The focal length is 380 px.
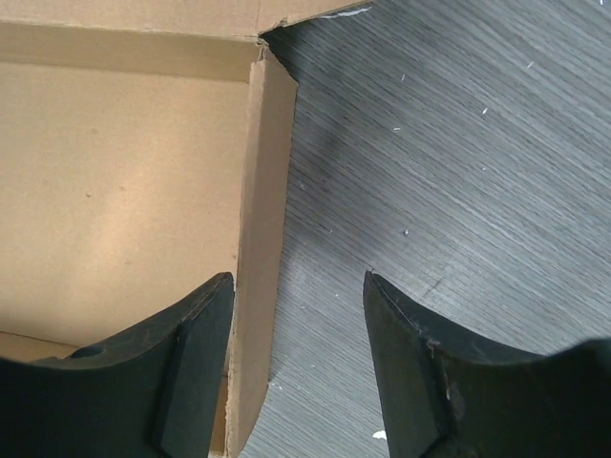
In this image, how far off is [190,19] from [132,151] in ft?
0.326

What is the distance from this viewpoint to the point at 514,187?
0.615 ft

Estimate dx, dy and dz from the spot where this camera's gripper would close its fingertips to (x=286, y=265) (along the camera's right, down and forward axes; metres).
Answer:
(-0.006, 0.001, 0.066)

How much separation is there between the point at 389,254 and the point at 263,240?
0.073 metres

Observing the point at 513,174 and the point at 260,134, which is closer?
the point at 260,134

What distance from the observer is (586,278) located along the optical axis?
7.58 inches

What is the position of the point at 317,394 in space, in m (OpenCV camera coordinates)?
(0.011, 0.100, 0.233)

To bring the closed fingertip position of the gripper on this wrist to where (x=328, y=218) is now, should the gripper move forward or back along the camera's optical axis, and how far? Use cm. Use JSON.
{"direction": "forward", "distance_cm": 5.6}

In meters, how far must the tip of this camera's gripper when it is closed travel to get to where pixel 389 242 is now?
0.075

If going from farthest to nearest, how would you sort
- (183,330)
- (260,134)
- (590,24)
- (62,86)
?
(62,86)
(590,24)
(260,134)
(183,330)

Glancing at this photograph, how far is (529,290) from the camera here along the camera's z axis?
0.198m

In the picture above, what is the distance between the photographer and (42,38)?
6.52 inches

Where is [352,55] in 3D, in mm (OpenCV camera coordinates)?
(26, -88, 184)

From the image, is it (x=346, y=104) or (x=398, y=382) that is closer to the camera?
(x=398, y=382)

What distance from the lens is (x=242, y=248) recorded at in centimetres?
15.4

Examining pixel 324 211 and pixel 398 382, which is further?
pixel 324 211

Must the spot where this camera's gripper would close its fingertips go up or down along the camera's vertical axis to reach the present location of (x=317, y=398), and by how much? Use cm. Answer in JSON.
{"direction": "down", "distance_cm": 8.5}

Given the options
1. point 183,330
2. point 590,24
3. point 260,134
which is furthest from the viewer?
point 590,24

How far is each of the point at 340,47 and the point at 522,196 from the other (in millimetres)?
118

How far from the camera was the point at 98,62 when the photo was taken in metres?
0.192

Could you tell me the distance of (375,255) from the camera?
20.6 centimetres

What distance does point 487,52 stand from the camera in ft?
0.575

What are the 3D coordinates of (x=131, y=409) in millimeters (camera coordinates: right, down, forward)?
(-28, 30, 62)

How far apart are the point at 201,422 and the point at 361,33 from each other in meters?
0.178

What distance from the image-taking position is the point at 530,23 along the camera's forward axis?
17.0 centimetres

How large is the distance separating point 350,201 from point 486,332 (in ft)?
0.345

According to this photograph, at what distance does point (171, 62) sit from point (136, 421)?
0.164 metres
